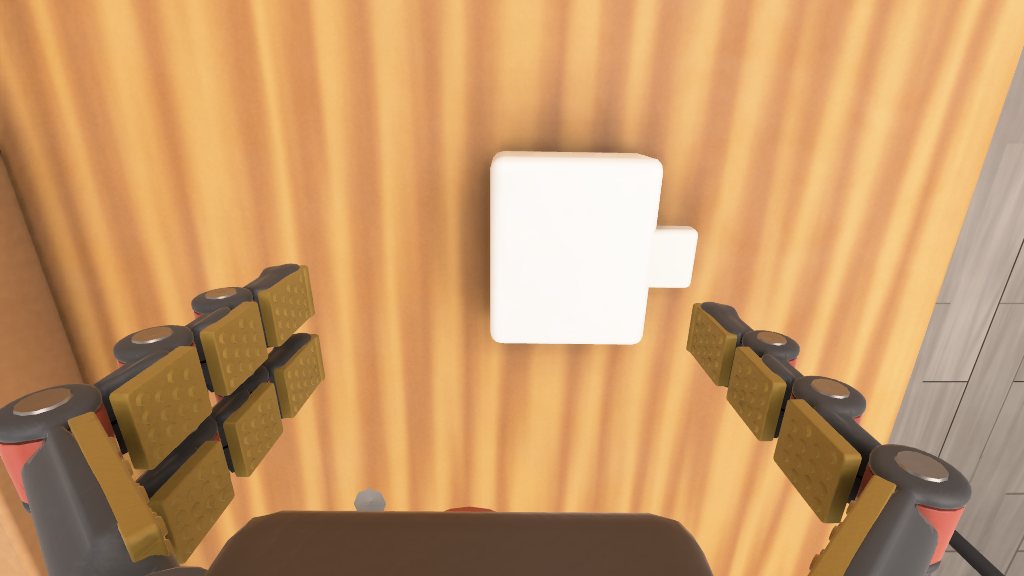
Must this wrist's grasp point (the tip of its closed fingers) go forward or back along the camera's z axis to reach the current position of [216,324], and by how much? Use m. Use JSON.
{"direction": "back", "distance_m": 0.053}

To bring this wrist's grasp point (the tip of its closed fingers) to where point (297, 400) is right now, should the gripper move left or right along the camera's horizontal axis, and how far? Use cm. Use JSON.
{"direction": "left", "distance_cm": 6.7}

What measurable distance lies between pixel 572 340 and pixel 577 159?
90mm

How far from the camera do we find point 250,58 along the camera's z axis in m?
0.23

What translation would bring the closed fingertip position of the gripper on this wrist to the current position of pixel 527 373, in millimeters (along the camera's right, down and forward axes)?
(13, 40, 123)

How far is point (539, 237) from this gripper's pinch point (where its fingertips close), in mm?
67

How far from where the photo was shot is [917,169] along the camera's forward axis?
0.25 meters

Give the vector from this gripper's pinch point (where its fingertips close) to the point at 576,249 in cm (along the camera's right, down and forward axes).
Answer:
(3.4, -3.1, 5.6)

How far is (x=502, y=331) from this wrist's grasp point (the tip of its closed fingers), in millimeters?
71

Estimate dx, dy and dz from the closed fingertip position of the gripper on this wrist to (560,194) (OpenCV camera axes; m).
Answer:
(0.025, -0.056, 0.047)

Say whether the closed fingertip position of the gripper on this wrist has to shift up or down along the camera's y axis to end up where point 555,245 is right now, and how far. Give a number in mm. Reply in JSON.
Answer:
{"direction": "up", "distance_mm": 33}

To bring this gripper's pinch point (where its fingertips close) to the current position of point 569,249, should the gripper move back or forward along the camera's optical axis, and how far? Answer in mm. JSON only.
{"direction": "forward", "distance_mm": 56}

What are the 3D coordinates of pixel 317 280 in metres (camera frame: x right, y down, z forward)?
(-0.111, -0.004, 0.269)

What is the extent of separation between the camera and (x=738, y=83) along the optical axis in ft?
0.77

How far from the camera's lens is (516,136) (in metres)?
0.24

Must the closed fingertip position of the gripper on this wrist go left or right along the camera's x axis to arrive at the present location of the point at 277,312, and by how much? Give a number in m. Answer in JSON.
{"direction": "left", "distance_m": 0.067}

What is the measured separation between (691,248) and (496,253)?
3.69 inches

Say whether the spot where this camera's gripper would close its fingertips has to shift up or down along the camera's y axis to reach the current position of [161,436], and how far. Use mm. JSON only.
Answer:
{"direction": "down", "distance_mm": 18}

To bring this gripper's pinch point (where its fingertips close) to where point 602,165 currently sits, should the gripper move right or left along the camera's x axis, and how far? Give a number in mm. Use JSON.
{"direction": "right", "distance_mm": 44}

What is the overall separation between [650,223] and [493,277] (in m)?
0.08
